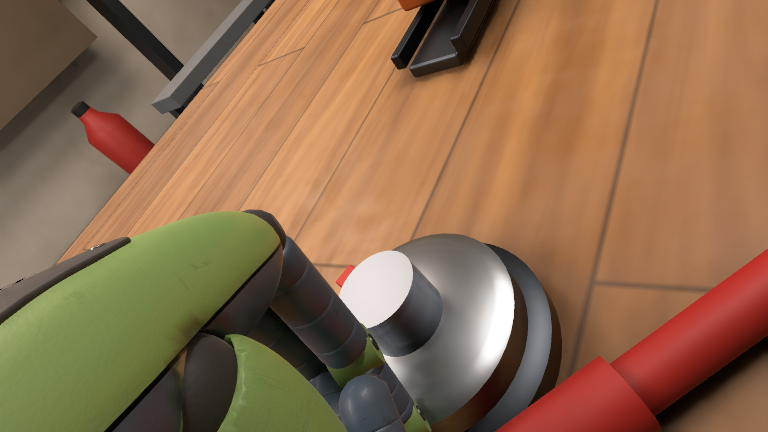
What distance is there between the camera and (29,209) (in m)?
3.310

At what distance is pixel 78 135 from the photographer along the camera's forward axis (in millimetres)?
3536

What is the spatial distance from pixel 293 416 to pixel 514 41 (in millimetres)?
349

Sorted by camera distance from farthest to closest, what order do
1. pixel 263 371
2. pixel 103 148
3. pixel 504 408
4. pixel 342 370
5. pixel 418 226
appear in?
pixel 103 148 → pixel 418 226 → pixel 504 408 → pixel 342 370 → pixel 263 371

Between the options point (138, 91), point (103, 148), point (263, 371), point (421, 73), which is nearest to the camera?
point (263, 371)

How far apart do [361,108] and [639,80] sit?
9.35 inches

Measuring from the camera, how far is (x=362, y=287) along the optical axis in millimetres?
201

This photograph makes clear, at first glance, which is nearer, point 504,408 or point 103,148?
point 504,408

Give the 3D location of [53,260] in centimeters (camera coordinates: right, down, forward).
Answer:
(-228.3, 30.7, 340.4)

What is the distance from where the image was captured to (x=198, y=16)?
13.895 feet

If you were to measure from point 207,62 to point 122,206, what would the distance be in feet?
6.191

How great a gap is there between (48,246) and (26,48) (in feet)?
4.280

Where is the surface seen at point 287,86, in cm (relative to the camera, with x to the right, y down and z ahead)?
(-11.7, -15.7, 59.8)

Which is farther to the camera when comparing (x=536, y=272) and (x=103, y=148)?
(x=103, y=148)

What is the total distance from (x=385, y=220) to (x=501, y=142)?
0.287ft

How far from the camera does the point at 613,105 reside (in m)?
0.268

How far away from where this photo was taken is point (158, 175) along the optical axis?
67.0cm

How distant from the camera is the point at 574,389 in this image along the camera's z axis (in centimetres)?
15.9

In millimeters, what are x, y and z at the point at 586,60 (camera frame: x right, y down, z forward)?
(125, -96, 305)

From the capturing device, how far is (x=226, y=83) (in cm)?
77.4

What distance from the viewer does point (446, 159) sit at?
12.72 inches

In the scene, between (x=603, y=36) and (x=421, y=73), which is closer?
(x=603, y=36)
